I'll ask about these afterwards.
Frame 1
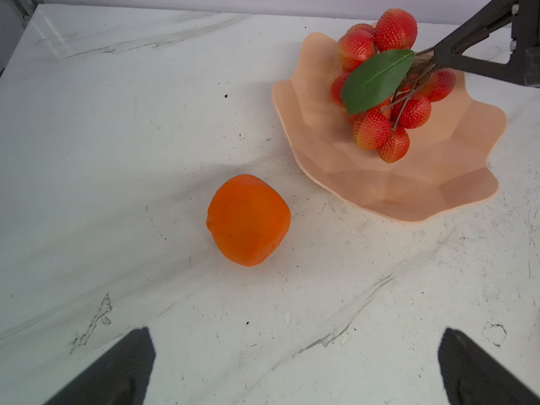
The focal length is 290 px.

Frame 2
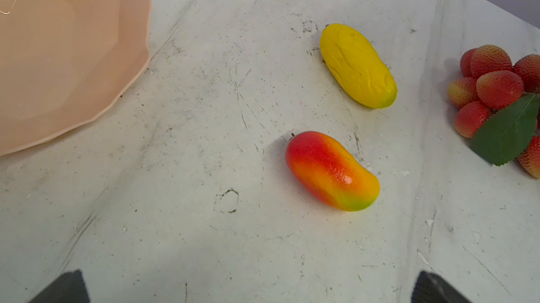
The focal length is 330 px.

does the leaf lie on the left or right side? Right
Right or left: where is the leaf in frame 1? Right
